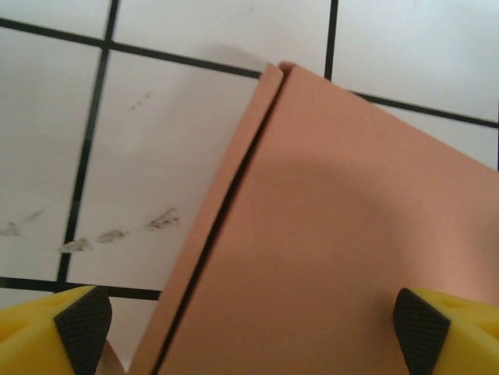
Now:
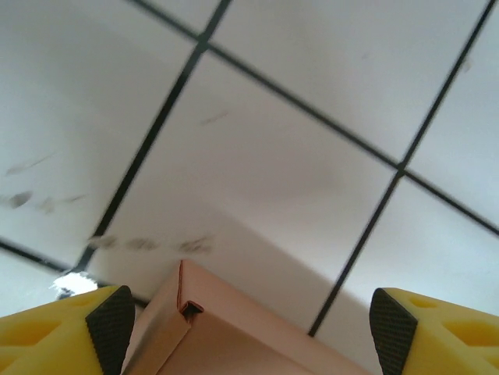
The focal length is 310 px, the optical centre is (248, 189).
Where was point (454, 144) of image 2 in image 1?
[366, 53]
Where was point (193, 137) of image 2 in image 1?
[126, 125]
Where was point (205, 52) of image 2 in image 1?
[112, 50]
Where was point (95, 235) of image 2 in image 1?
[66, 243]
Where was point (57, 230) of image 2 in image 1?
[28, 249]
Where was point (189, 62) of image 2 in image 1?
[101, 64]
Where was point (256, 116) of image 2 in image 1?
[176, 88]
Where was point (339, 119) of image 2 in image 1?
[252, 67]
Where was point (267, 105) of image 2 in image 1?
[182, 76]
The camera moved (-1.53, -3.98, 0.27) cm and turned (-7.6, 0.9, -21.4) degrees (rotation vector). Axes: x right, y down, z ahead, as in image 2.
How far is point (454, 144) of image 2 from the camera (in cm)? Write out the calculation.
In image 1: (366, 53)
Lens distortion: small
With the camera's turn undone = (366, 53) rotated by (7.6, -0.9, 21.4) degrees = (419, 59)
Parallax in y = 59 - 144 = -85 px
Pixels from centre = 59 - 189 = -130 px
Depth = (focal length * move down - pixels from centre * move ahead) / parallax = (310 * (-3.98) - (-130) * 0.27) / (-85) = (-1233.8 - (-35.1)) / (-85) = -1198.7 / (-85) = 14.1 cm
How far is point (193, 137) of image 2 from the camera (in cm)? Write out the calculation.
In image 1: (126, 125)
Lens distortion: small
With the camera's turn undone = (126, 125) rotated by (7.6, -0.9, 21.4) degrees = (156, 37)
Parallax in y = 37 - 137 = -100 px
Pixels from centre = 37 - 189 = -152 px
Depth = (focal length * move down - pixels from centre * move ahead) / parallax = (310 * (-3.98) - (-152) * 0.27) / (-100) = (-1233.8 - (-41.04)) / (-100) = -1192.76 / (-100) = 11.9 cm
